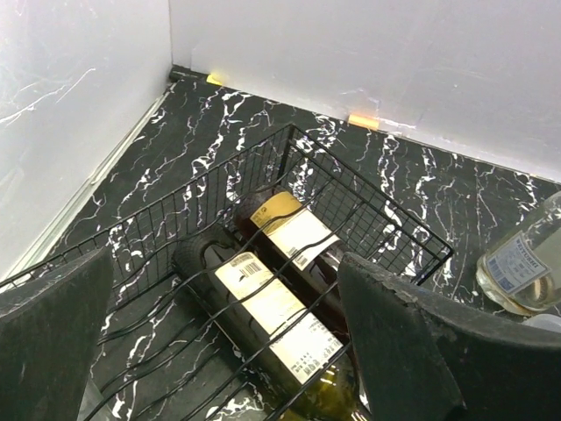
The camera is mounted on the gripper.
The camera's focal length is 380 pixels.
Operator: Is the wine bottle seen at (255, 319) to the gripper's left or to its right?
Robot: right
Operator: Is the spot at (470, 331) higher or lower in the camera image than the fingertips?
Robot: lower
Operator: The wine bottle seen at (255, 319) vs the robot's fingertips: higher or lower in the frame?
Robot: lower
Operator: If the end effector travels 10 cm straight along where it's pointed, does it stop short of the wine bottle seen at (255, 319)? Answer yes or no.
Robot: no
